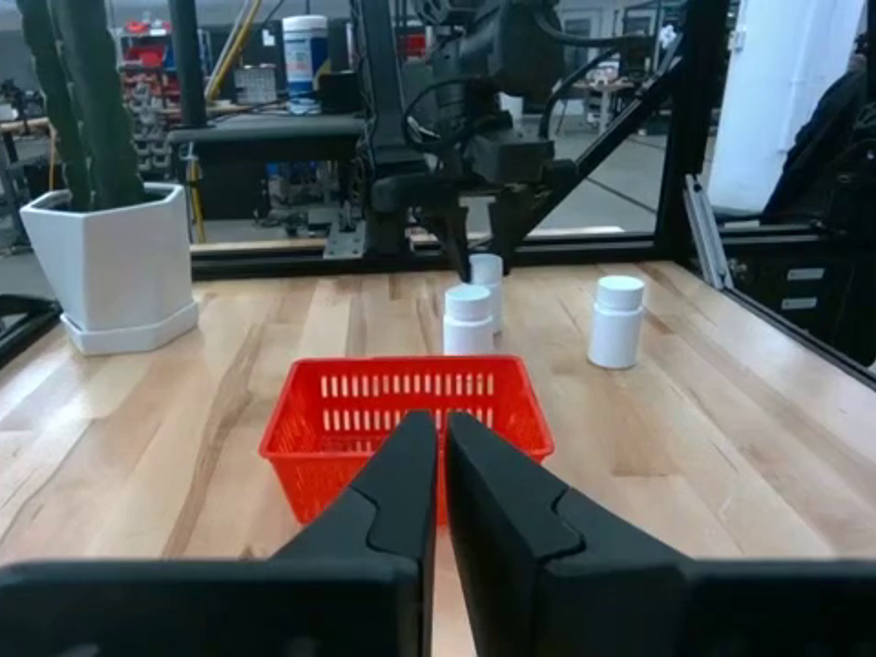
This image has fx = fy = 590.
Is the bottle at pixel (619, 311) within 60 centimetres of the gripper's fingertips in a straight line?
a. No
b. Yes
b

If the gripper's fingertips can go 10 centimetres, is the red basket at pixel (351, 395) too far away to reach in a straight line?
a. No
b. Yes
b

